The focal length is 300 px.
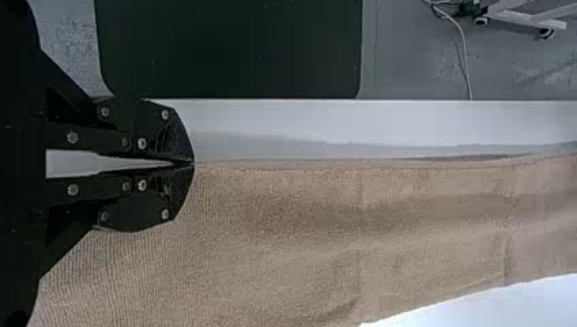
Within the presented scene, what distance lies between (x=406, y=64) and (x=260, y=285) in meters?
1.130

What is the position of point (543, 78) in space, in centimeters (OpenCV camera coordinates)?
(119.0, -39.9, 139.0)

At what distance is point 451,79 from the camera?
4.014 feet

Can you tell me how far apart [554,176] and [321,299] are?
12.06 inches

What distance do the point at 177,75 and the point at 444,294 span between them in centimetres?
56.6

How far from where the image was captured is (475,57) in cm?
125.1

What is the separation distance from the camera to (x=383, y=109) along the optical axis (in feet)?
0.899

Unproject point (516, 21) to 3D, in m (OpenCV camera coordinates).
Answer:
(0.934, -0.590, 1.224)

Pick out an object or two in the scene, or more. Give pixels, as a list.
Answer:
- pale cable (464, 51)

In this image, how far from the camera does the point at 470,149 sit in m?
0.311

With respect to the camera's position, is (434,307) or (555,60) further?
(555,60)

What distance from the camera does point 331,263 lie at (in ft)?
0.842

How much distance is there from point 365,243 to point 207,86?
0.478m

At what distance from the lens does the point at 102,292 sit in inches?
7.86

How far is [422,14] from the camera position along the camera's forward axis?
3.743ft

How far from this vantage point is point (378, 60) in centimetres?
110.7

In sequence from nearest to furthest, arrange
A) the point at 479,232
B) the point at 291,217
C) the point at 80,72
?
the point at 291,217 < the point at 479,232 < the point at 80,72
